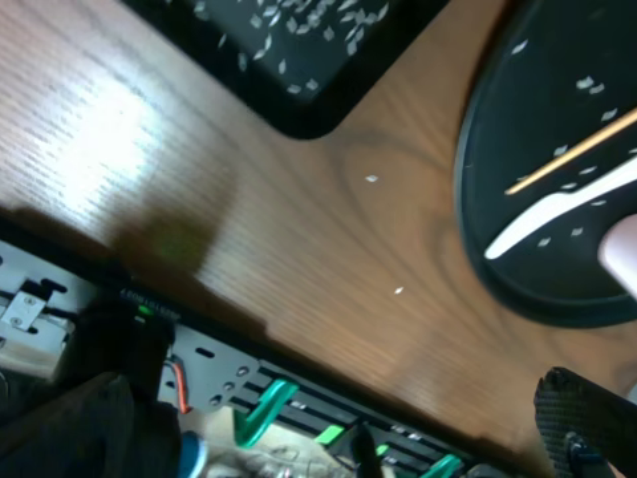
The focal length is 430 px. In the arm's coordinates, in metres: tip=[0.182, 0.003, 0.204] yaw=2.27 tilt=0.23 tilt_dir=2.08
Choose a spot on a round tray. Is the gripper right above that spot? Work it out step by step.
Round tray: at (587, 55)
Where the gripper would land: (259, 135)
Offset right in the image ≈ 0.224 m
Offset up in the image ≈ 0.049 m
Image right, in the arm's axes = (cos(yaw), sin(yaw)) = (cos(2.27), sin(2.27)) = (-0.644, 0.765)
Image up, in the arm's axes = (-sin(yaw), cos(yaw)) = (-0.765, -0.644)
Move = offset right · image right + offset up · image up = 0.224 · (-0.644, 0.765) + 0.049 · (-0.765, -0.644) = (-0.182, 0.140) m
New position = tip + move = (0.182, 0.003) + (-0.182, 0.140) = (0.000, 0.143) m
Length of the move = √((-0.182)² + 0.140²) = 0.230 m
Lined up (within 0.02 m)? 0.230 ≥ 0.02, so no
